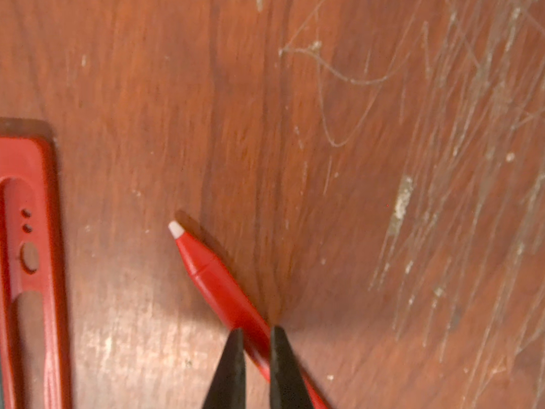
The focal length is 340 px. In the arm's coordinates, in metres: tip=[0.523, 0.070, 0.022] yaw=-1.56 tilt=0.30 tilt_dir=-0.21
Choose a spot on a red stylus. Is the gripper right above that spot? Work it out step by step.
Red stylus: pixel (212, 278)
Spot straight below the gripper: (262, 338)
Gap right in the picture: about -0.015 m
Gap up in the picture: about 0.019 m
Picture right, in the arm's axes = (cos(yaw), sin(yaw)) = (cos(-1.56), sin(-1.56)) = (0.011, -1.000)
Picture up, in the arm's axes = (-sin(yaw), cos(yaw)) = (1.000, 0.011)
Move = gap right * picture right + gap up * picture up = -0.015 * (0.011, -1.000) + 0.019 * (1.000, 0.011) = (0.019, 0.015) m
Goal = tip + move = (0.523, 0.070) + (0.019, 0.015) = (0.542, 0.085) m
Distance to move = sqrt(0.019^2 + 0.015^2) = 0.024 m
Lined up (within 0.02 m)? 0.024 >= 0.02, so no
